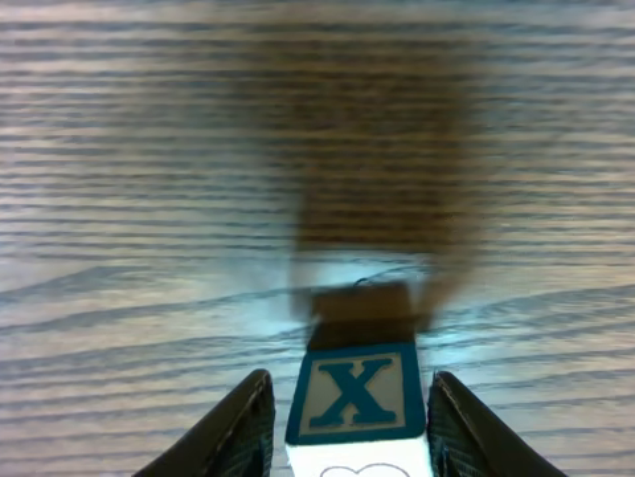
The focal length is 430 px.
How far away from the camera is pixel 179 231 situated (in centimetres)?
10.5

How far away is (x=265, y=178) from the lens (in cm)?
9.6

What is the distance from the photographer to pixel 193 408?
130 millimetres

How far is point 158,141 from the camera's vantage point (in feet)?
0.314

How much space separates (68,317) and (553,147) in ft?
0.419

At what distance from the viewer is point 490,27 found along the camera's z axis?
7.7 centimetres

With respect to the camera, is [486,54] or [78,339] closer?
[486,54]

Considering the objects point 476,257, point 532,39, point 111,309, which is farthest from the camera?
point 111,309

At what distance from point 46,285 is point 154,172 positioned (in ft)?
0.154

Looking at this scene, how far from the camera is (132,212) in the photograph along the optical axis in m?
0.104

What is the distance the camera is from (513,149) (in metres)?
0.086

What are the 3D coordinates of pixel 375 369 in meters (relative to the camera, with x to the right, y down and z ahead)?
(0.014, 0.031, 0.102)

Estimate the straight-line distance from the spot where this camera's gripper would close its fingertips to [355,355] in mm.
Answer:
14

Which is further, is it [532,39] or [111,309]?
[111,309]

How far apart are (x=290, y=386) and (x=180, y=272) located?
1.73 inches

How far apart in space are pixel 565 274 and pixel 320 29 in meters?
0.077

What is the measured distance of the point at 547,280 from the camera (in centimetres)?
9.7

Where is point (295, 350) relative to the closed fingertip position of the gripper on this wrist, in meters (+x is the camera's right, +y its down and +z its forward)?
(-0.013, -0.005, 0.021)

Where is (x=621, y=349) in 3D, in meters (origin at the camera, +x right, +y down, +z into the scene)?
(0.077, 0.028, 0.103)

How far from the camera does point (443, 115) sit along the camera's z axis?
85 millimetres

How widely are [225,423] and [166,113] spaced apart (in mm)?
63

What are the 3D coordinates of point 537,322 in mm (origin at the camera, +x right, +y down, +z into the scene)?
(55, 21, 103)

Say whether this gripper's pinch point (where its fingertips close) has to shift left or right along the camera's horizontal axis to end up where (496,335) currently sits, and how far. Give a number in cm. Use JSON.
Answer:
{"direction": "right", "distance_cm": 3.9}

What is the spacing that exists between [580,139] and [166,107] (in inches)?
3.39

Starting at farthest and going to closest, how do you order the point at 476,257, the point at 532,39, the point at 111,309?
the point at 111,309
the point at 476,257
the point at 532,39

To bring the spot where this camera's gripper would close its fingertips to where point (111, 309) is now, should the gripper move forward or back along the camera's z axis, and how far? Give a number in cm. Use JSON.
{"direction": "forward", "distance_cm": 2.3}

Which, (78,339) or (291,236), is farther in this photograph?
(78,339)
